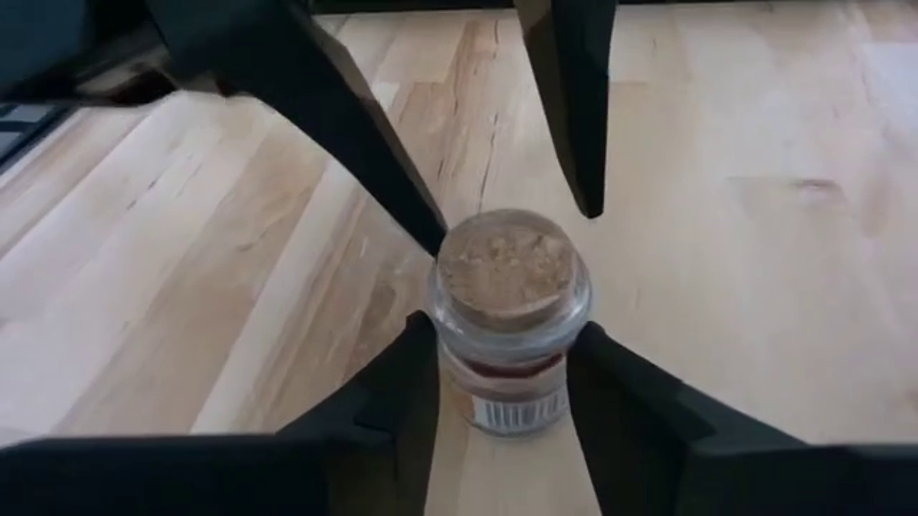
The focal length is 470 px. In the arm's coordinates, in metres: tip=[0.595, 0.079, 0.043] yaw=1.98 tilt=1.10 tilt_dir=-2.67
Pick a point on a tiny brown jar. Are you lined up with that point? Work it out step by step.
Tiny brown jar: at (512, 318)
Where the gripper would land, going straight down: (506, 341)
Offset right in the image ≈ 0.002 m
Offset up in the image ≈ -0.006 m (measured in the arm's xy plane; from this camera angle, the point appears above the landing spot)
Image right, in the arm's axes = (cos(yaw), sin(yaw)) = (cos(1.98), sin(1.98)) = (-0.398, 0.917)
Image up, in the arm's axes = (-sin(yaw), cos(yaw)) = (-0.917, -0.398)
Move = offset right × image right + offset up × image up = 0.002 × (-0.398, 0.917) + (-0.006) × (-0.917, -0.398) = (0.005, 0.004) m
Target = tip + move = (0.595, 0.079) + (0.005, 0.004) = (0.600, 0.083) m
Length of the move = √(0.005² + 0.004²) = 0.006 m
Lined up (within 0.02 m)? 0.006 < 0.02, so yes
